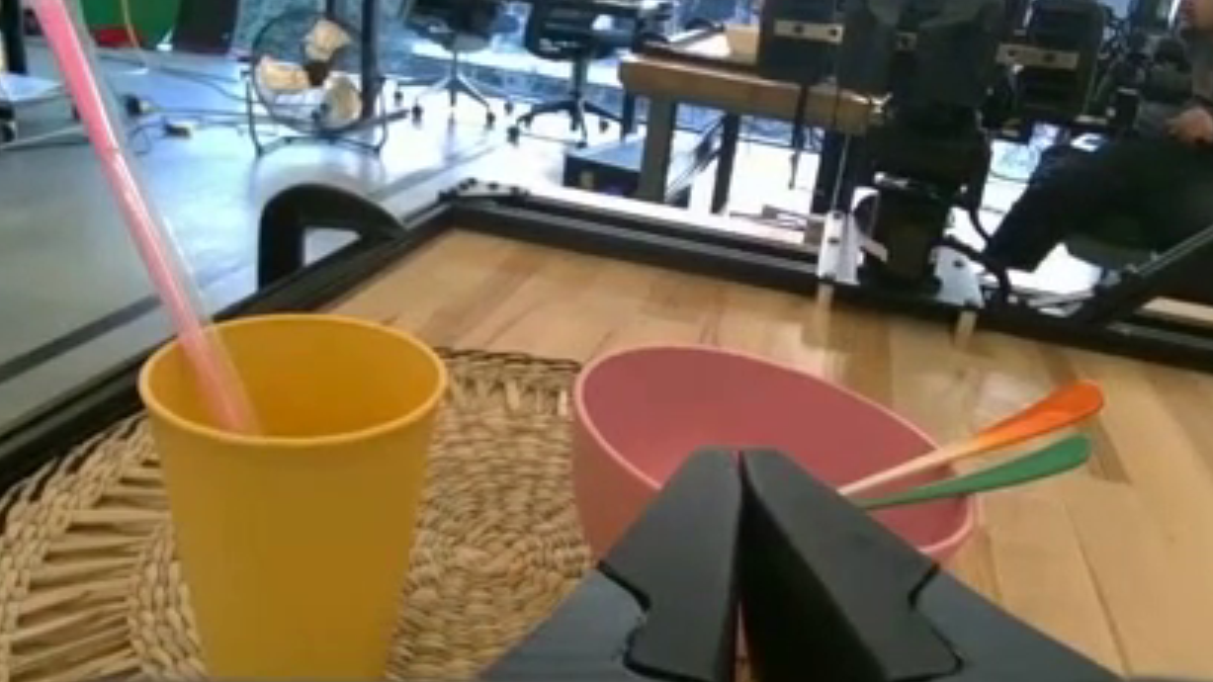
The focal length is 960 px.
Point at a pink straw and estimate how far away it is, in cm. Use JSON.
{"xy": [167, 271], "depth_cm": 24.7}
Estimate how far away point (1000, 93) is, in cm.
55.9
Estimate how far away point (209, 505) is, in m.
0.256
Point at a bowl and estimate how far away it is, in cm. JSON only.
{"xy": [668, 398], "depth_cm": 40.5}
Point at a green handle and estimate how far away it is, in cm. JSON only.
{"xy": [1066, 452], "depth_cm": 34.3}
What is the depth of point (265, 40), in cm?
460.2
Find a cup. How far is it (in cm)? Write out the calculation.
Location: (295, 496)
Edges: (170, 498), (419, 498)
Apparent size = 419 - 170 = 249 px
True size ≈ 6.7 cm
Distance = focal length · true size / apparent size = 960 · 6.7 / 249 = 25.8 cm
